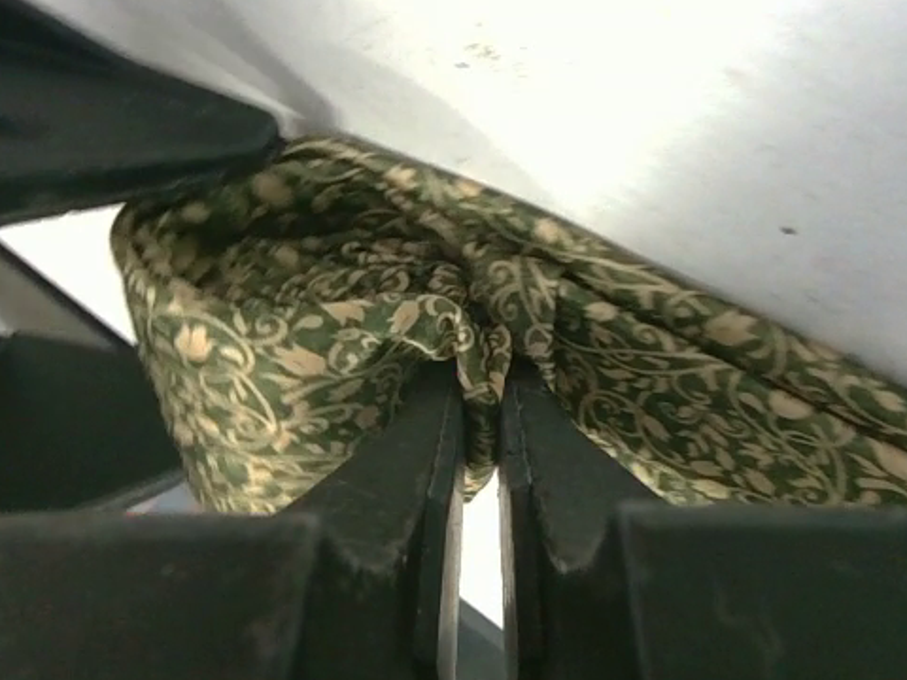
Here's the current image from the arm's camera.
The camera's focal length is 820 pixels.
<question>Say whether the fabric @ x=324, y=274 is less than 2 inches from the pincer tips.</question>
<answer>yes</answer>
